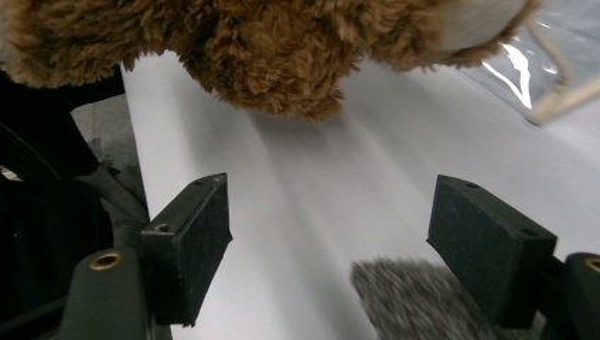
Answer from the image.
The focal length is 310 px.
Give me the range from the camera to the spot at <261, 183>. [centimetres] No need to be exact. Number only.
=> 23
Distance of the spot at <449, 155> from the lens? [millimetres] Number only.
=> 209
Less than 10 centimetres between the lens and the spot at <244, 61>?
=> No
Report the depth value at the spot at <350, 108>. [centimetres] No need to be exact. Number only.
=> 26
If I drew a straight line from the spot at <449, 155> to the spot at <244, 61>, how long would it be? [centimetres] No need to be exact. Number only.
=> 15
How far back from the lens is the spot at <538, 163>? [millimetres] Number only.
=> 192
